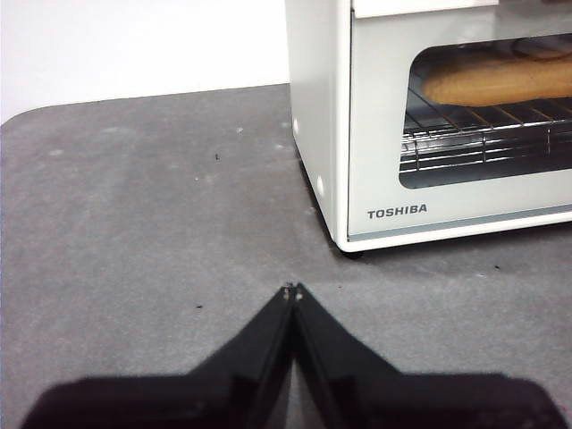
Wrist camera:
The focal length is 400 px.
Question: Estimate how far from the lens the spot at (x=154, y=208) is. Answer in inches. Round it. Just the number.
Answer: 15

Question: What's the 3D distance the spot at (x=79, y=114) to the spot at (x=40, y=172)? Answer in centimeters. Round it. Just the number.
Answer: 20

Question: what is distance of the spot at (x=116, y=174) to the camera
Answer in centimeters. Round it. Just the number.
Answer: 45

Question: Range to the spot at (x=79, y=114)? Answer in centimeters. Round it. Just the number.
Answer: 62

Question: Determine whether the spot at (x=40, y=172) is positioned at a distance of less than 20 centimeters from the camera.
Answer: Nope

